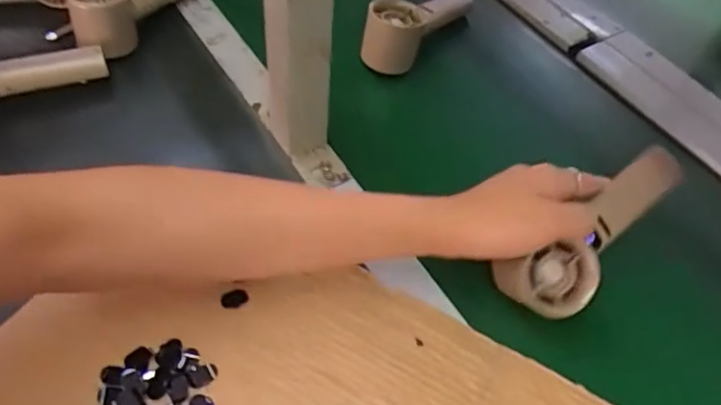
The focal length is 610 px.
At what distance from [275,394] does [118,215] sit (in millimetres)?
157

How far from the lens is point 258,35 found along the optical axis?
0.865 metres

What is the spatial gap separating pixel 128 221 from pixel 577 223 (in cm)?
28.9

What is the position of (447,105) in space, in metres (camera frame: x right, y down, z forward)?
(0.096, -0.107, 0.670)

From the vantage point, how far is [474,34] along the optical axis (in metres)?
0.677

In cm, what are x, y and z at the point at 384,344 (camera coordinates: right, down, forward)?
(1.7, 10.2, 43.5)

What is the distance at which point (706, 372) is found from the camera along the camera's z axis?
59.8 centimetres

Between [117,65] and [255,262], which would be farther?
[117,65]

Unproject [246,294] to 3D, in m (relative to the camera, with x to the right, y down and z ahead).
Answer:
(-0.084, 0.068, 0.453)

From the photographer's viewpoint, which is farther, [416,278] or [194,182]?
[416,278]

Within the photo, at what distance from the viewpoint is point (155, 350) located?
42.3 centimetres

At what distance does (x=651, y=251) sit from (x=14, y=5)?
69.5 cm

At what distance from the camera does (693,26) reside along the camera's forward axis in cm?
121.0

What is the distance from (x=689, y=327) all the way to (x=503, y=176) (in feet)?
1.005

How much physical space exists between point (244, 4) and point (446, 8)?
30.8 centimetres

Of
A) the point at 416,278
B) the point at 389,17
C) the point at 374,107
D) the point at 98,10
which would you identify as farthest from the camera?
the point at 374,107

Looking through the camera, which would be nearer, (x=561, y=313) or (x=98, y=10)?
(x=561, y=313)

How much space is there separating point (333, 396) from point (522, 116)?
399 millimetres

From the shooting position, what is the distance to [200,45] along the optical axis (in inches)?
24.65

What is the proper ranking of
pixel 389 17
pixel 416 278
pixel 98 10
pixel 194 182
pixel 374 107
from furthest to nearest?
pixel 374 107
pixel 389 17
pixel 98 10
pixel 416 278
pixel 194 182

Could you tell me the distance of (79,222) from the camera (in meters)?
0.355

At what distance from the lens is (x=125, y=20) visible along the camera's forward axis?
1.929ft

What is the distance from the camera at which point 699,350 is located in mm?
595
